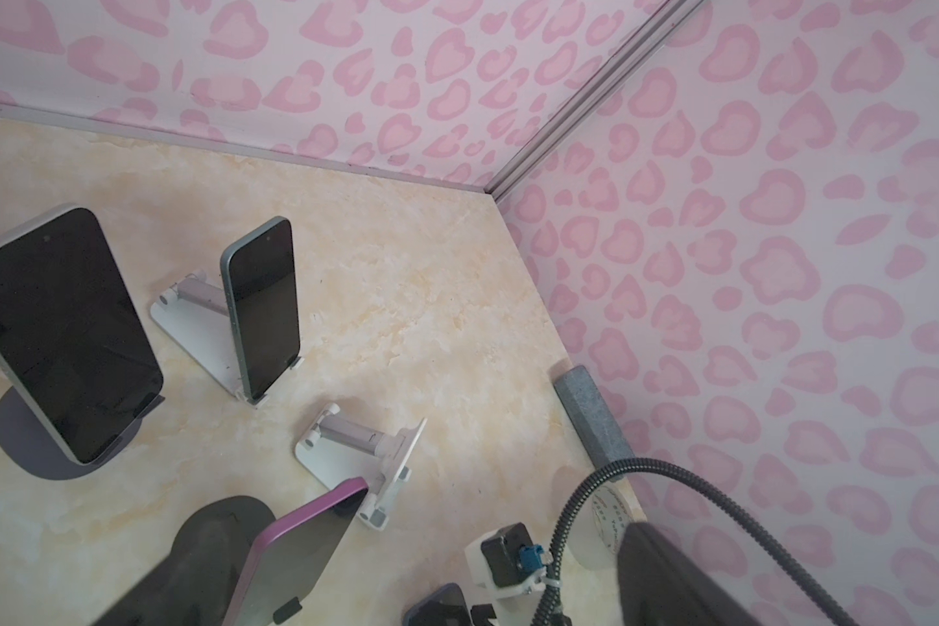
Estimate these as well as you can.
[request] How much distance separates the camera from the white stand at pixel (341, 451) in meters? Round it.
[reply] 0.43 m from the camera.
[request] do i go right to grab the white stand at pixel (341, 451)? (Y/N)
[reply] N
[request] How much does the wrist need to advance for the fingertips to be even with the phone at pixel (38, 291) in meters? Round it.
[reply] The phone at pixel (38, 291): 0.14 m.
[request] How far is the grey round stand at pixel (21, 434) from the end effector fingertips in meters? Round it.
[reply] Around 0.35 m, I'd say.
